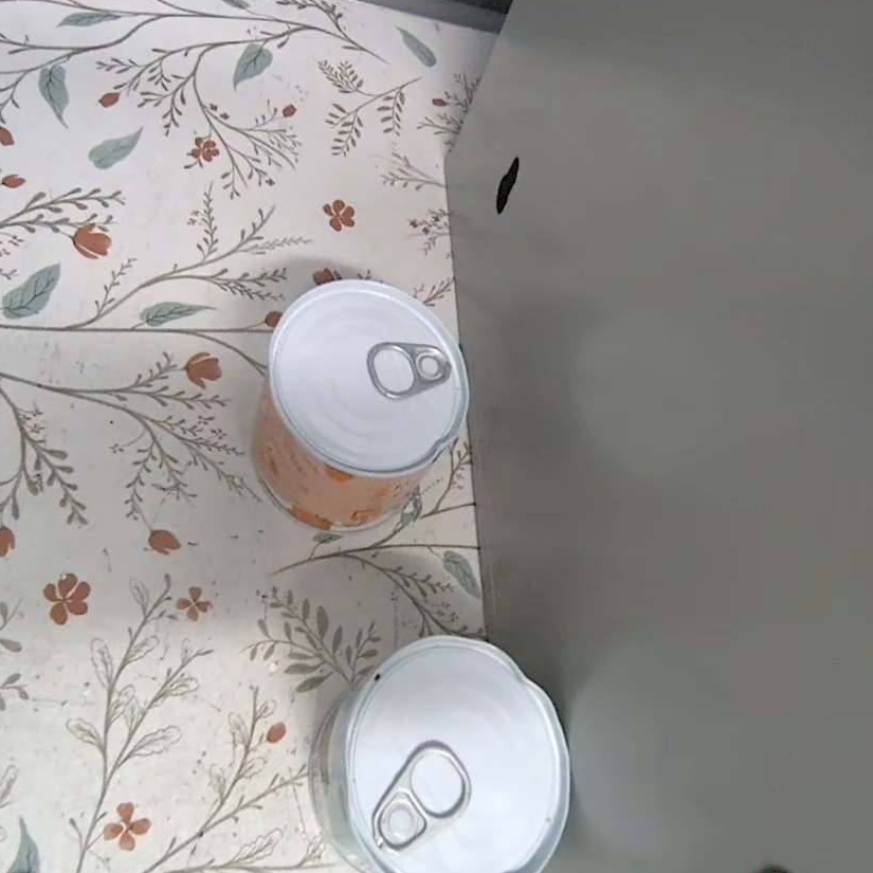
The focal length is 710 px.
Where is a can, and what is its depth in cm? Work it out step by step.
Position in the image: (366, 379)
Edge pixels: (263, 391), (460, 425)
Size in pixels = sqrt((460 - 263)^2 + (425 - 391)^2) = 200 px
Real size ≈ 7.2 cm
Distance from the camera = focal length * real size / size in pixels = 710 * 7.2 / 200 = 25.6 cm
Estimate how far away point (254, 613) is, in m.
0.282
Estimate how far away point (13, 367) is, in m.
0.288
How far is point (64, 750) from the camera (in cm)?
24.9
